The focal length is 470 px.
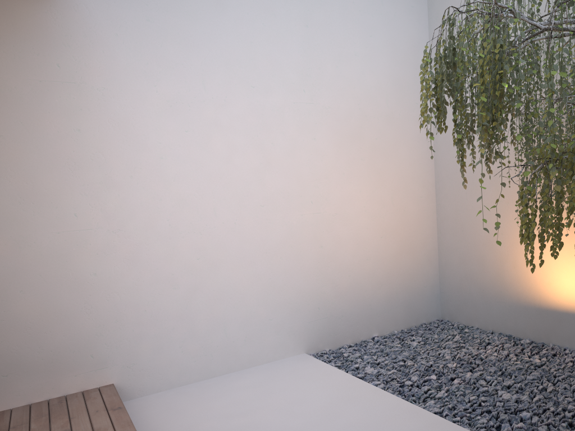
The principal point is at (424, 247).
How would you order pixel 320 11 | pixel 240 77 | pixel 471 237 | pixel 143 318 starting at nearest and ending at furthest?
pixel 143 318, pixel 240 77, pixel 320 11, pixel 471 237

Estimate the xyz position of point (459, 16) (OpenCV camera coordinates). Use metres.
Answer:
(0.31, -2.04, 4.17)

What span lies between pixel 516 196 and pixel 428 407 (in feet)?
6.25

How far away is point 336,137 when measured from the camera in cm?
393

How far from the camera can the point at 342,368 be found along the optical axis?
3.51 meters

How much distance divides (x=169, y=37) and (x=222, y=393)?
238 cm

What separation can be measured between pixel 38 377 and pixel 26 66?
1.80 m

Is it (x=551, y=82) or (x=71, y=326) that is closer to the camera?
(x=551, y=82)

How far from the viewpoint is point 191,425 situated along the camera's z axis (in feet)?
8.67

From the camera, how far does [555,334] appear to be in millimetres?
3705

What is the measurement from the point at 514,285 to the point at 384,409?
5.67 ft

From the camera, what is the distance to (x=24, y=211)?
2.70 m

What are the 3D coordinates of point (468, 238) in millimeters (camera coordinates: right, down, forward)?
(442, -79, 4348)

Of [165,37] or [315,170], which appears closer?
[165,37]

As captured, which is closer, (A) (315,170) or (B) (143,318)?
(B) (143,318)

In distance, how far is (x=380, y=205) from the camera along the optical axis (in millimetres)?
4240

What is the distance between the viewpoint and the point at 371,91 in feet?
13.5

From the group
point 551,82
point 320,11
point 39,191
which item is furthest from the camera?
point 320,11

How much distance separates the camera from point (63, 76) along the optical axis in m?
2.78

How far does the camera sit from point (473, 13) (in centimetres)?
225

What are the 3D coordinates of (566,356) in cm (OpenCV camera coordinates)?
(106, 79, 340)

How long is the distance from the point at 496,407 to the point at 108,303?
8.19ft

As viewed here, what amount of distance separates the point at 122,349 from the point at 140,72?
5.86 feet
